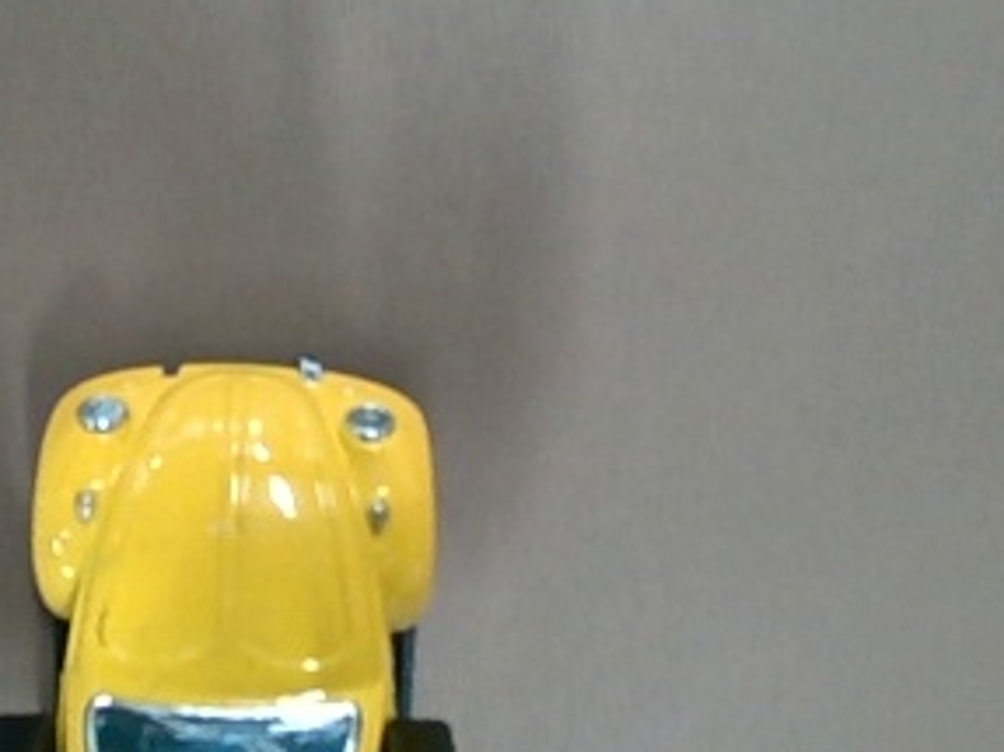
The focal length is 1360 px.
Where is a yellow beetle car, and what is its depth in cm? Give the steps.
Position in the image: (232, 515)
Opposite edges: (61, 748), (379, 748)
Size in pixels = 379 - 61 = 318 px
Physical size ≈ 3.2 cm
Depth = focal length · physical size / size in pixels = 1360 · 3.2 / 318 = 13.7 cm
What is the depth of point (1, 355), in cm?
17.1
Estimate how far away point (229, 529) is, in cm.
13.9
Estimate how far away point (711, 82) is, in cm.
16.8
